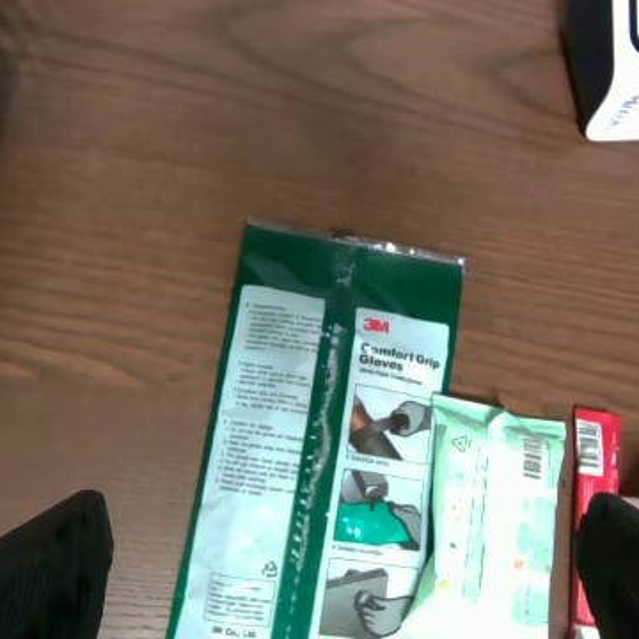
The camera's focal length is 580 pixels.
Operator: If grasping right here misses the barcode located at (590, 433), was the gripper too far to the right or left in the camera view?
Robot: left
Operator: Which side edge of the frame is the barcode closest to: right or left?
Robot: right
